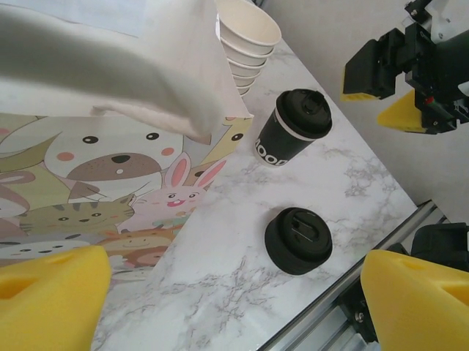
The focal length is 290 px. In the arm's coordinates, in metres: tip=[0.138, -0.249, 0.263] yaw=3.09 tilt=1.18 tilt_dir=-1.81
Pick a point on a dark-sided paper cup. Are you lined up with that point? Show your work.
Dark-sided paper cup: at (300, 120)
Where the gripper would land if lowered vertically: (128, 338)
Gap right in the image ≈ 0.156 m
Gap up in the image ≈ 0.266 m
Image right, in the arm's axes = (cos(yaw), sin(yaw)) = (cos(3.09), sin(3.09)) = (-0.999, 0.052)
Image up, in the arm's axes = (-sin(yaw), cos(yaw)) = (-0.052, -0.999)
Move = gap right * image right + gap up * image up = 0.156 * (-0.999, 0.052) + 0.266 * (-0.052, -0.999) = (-0.170, -0.258) m
Target = tip + move = (0.138, -0.249) + (-0.170, -0.258) = (-0.032, -0.507) m
Distance to move = sqrt((-0.170)^2 + (-0.258)^2) = 0.309 m
Lined up (within 0.02 m)? 0.309 >= 0.02, so no
